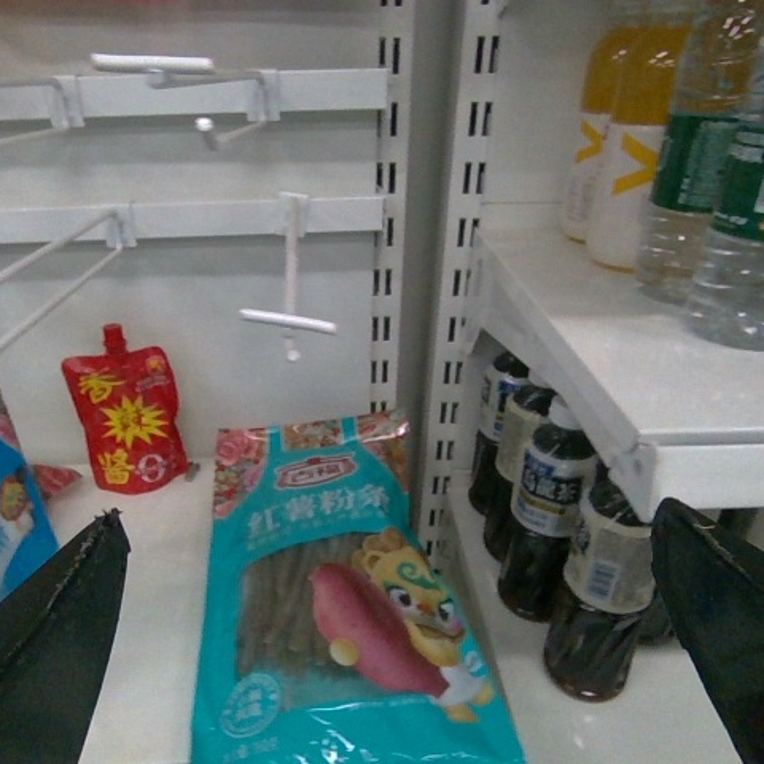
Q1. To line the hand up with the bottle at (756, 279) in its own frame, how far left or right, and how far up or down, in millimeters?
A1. right by 223; down by 46

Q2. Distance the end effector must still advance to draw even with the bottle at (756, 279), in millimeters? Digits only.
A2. 246

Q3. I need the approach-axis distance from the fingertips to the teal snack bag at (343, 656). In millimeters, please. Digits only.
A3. 195

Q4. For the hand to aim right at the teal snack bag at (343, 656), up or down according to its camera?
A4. down

